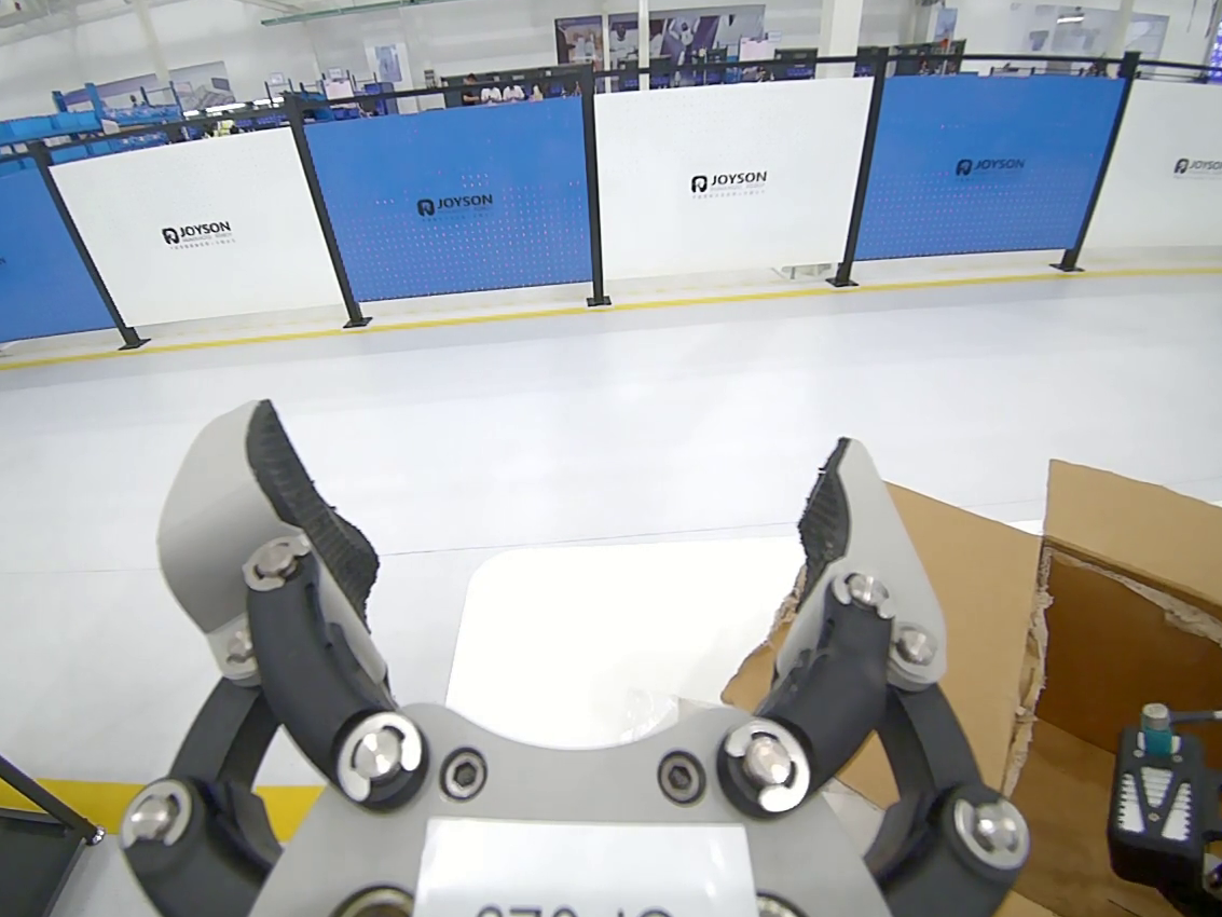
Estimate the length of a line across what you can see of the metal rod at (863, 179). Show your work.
Real size: about 118.1 cm
Opposite edges: (841, 288), (889, 52)
Apparent size = sqrt((889 - 841)^2 + (288 - 52)^2) = 241 px
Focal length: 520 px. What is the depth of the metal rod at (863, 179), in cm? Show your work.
Distance = focal length * real size / apparent size = 520 * 118.1 / 241 = 254.8 cm
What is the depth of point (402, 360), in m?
2.494
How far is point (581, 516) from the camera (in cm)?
152.4
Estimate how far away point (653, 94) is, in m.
2.452
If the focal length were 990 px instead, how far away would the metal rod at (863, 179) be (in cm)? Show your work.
Distance = focal length * real size / apparent size = 990 * 118.1 / 241 = 485.1 cm
